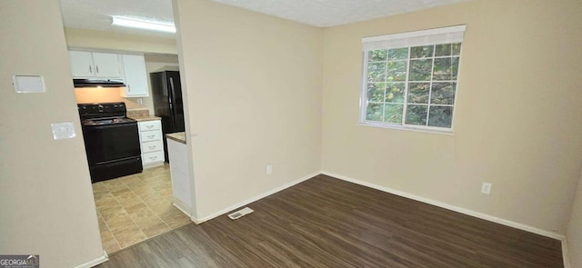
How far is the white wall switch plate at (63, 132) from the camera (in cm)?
181.3
